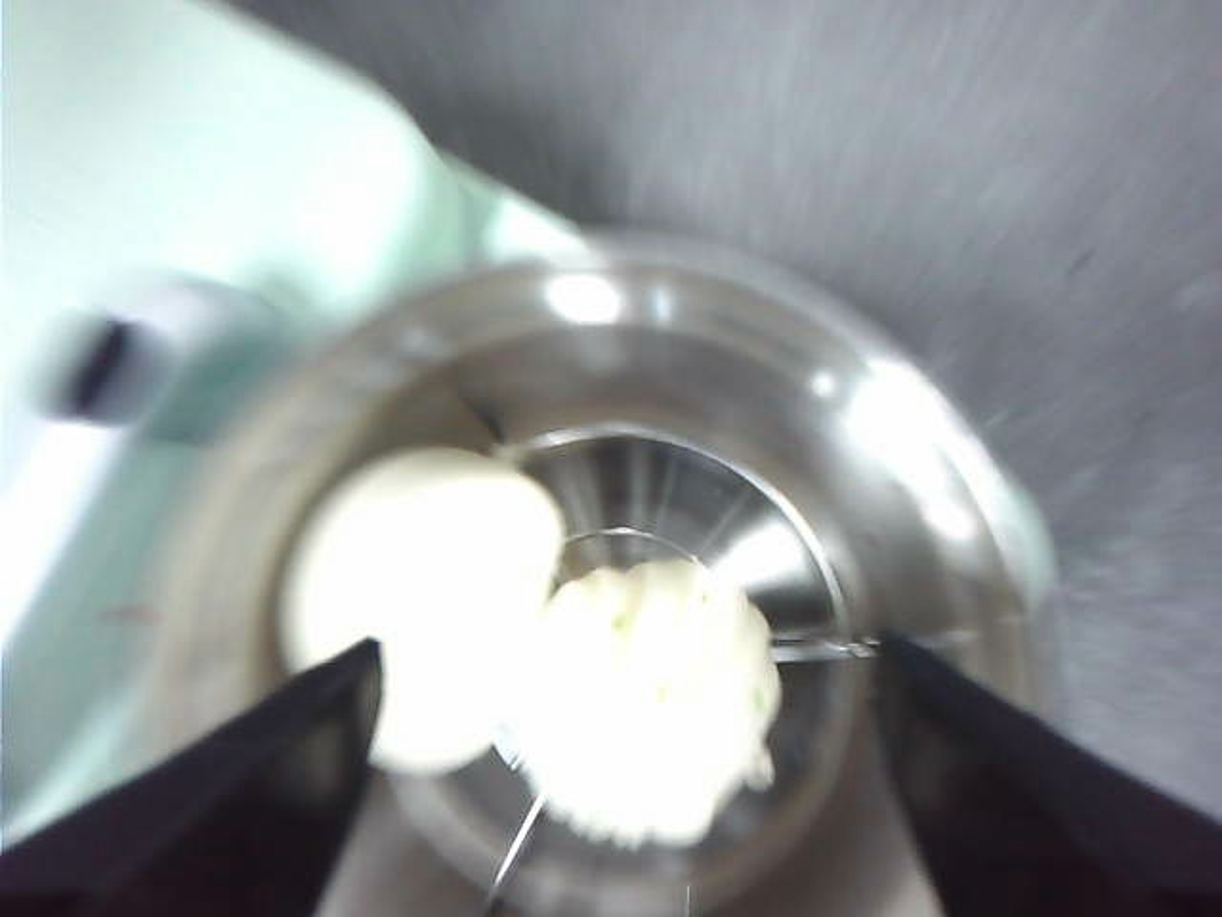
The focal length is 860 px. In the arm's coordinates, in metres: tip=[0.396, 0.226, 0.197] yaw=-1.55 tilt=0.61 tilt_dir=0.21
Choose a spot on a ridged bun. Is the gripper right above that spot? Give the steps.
Ridged bun: pixel (659, 696)
Going straight down, the gripper lands at: (656, 660)
Error right in the picture ≈ 0.000 m
Error up in the picture ≈ -0.006 m
Picture right, in the arm's axes = (cos(yaw), sin(yaw)) = (cos(-1.55), sin(-1.55)) = (0.021, -1.000)
Picture up, in the arm's axes = (-sin(yaw), cos(yaw)) = (1.000, 0.021)
Move = error right * picture right + error up * picture up = 0.000 * (0.021, -1.000) + (-0.006) * (1.000, 0.021) = (-0.006, 0.000) m
Target = tip + move = (0.396, 0.226) + (-0.006, 0.000) = (0.390, 0.226) m
Length of the move = sqrt((-0.006)^2 + 0.000^2) = 0.006 m
Lined up (within 0.02 m)? 0.006 < 0.02, so yes
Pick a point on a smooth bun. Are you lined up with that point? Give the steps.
Smooth bun: pixel (428, 591)
Going straight down, the gripper lands at: (656, 660)
Error right in the picture ≈ -0.042 m
Error up in the picture ≈ 0.012 m
Picture right, in the arm's axes = (cos(yaw), sin(yaw)) = (cos(-1.55), sin(-1.55)) = (0.021, -1.000)
Picture up, in the arm's axes = (-sin(yaw), cos(yaw)) = (1.000, 0.021)
Move = error right * picture right + error up * picture up = -0.042 * (0.021, -1.000) + 0.012 * (1.000, 0.021) = (0.011, 0.042) m
Target = tip + move = (0.396, 0.226) + (0.011, 0.042) = (0.407, 0.268) m
Length of the move = sqrt(0.011^2 + 0.042^2) = 0.043 m
Lined up (within 0.02 m)? 0.043 >= 0.02, so no
